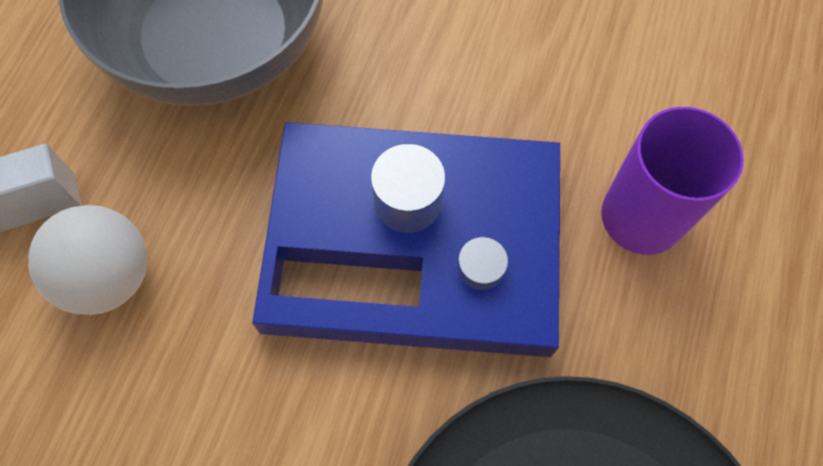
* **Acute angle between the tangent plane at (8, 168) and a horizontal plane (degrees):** 0
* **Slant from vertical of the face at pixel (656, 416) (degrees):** 50
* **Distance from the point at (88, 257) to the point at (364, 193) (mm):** 108
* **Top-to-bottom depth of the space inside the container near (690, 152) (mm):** 55
